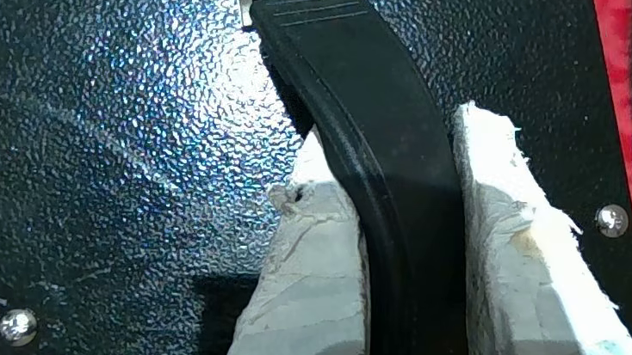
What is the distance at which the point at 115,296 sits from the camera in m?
0.120

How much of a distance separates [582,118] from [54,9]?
0.401 feet

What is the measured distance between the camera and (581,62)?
13.0 centimetres

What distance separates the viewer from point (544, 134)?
0.127 m

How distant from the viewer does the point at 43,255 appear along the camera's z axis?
0.390 feet

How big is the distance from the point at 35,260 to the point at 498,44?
4.42 inches

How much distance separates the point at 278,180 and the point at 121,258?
0.036m

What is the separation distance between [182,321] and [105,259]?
0.068ft

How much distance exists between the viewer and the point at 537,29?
12.9cm

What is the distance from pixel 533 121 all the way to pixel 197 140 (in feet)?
0.254

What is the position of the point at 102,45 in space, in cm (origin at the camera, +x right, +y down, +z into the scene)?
(-4.6, -2.9, 12.3)

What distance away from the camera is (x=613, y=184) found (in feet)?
0.421

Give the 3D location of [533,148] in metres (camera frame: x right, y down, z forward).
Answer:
(0.051, -0.007, 0.127)

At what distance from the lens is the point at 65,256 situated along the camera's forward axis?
11.9cm

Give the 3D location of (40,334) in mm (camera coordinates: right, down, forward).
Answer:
(-55, 32, 118)

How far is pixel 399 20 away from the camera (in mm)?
127

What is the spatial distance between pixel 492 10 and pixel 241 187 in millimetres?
72

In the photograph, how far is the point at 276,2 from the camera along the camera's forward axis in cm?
11.2
